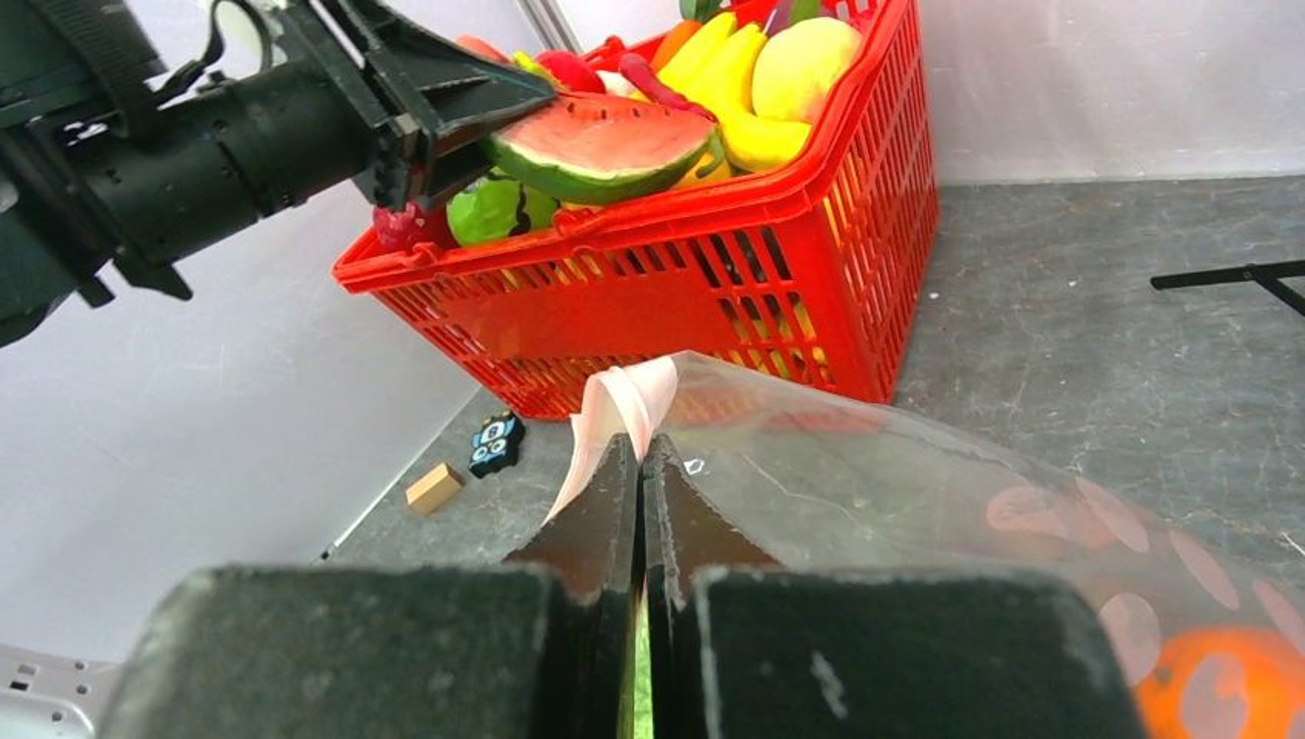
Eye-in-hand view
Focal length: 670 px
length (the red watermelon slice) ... 106 mm.
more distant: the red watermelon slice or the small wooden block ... The small wooden block.
